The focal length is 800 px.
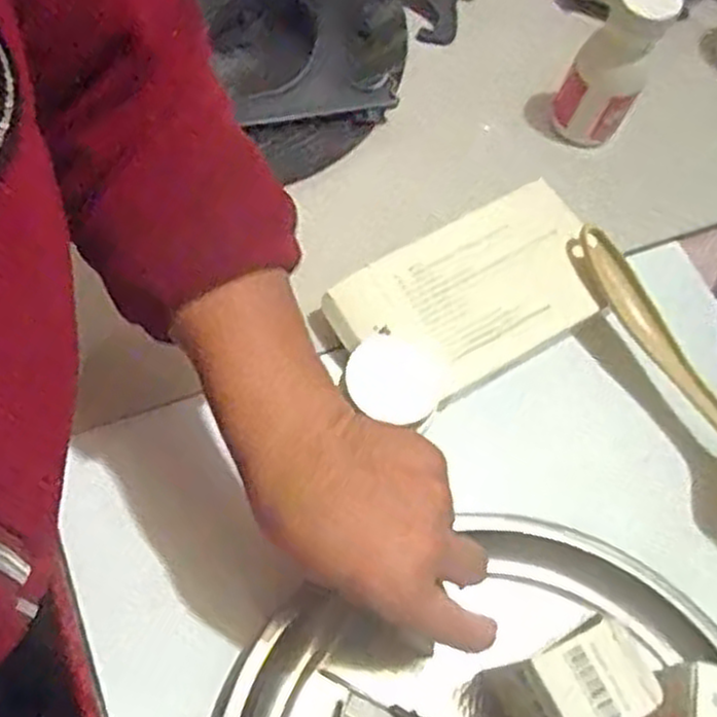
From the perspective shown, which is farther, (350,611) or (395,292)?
(395,292)

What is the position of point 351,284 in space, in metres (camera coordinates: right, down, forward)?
(-0.006, -0.045, 0.492)

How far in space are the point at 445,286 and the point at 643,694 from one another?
244mm

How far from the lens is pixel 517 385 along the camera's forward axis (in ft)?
1.752

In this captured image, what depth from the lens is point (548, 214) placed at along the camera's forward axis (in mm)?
527

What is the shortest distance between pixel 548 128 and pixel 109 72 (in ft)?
1.291

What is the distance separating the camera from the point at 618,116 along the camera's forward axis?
568 mm

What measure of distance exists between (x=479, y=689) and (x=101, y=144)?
33.3cm

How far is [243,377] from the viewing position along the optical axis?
32.8cm

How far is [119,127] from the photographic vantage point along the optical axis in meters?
0.298

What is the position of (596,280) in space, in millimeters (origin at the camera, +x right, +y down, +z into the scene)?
(146, -48, 518)

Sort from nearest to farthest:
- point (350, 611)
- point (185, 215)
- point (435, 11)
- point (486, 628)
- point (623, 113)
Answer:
point (185, 215)
point (486, 628)
point (350, 611)
point (623, 113)
point (435, 11)

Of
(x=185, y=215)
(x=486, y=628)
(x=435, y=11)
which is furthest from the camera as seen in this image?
(x=435, y=11)

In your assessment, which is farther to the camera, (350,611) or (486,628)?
(350,611)

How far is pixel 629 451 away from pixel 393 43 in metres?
0.337

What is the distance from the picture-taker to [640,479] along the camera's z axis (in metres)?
0.503

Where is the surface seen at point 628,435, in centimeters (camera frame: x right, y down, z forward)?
(16.4, 4.9, 51.4)

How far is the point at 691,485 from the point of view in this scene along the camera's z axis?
0.500 m

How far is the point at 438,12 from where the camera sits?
0.630 metres

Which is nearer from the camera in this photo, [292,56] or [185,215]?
[185,215]

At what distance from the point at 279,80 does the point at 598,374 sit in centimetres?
29.6

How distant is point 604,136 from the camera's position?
23.07 inches

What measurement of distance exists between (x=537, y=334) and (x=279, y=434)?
0.227 metres
